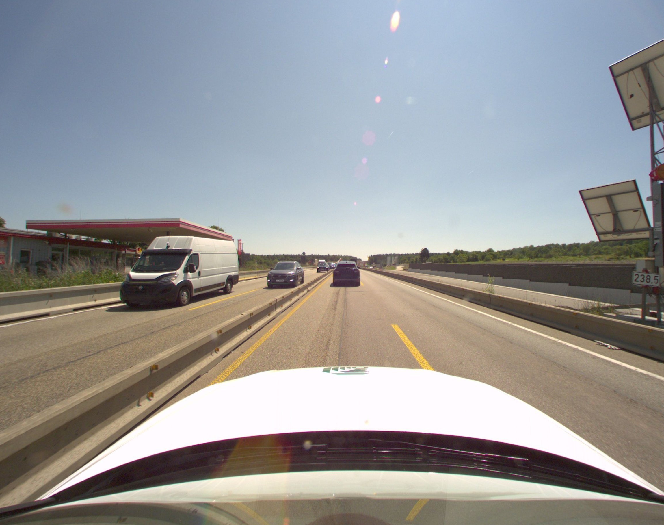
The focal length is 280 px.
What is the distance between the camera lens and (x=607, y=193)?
6.81m

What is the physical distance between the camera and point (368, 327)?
6480mm

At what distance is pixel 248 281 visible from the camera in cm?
2436

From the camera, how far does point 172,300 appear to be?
10254mm

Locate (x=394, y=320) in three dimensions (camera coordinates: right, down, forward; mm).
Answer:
(1644, 1488, 7227)

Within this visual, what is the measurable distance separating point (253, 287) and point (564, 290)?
5185 cm

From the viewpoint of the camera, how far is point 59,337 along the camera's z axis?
6.23 metres

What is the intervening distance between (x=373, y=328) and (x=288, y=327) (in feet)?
6.52

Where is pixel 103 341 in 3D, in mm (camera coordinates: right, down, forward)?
(-4578, 1566, 5810)

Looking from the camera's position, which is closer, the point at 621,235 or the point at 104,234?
the point at 621,235

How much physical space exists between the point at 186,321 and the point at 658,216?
1097 cm

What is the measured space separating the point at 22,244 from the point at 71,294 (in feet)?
86.9

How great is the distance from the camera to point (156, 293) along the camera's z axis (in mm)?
10273

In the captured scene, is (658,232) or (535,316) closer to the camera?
(658,232)

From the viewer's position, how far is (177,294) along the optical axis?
33.9 ft

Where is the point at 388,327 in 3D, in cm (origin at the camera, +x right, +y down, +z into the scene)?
(131, 149, 645)

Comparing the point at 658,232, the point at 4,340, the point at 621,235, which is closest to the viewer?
the point at 658,232

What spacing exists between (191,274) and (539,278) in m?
61.3

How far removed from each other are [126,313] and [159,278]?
1.56m

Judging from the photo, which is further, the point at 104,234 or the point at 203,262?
the point at 104,234

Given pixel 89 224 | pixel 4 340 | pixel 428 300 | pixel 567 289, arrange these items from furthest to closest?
pixel 567 289
pixel 89 224
pixel 428 300
pixel 4 340

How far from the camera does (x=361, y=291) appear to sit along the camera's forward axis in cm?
1502

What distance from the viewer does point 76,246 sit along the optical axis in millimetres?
31933
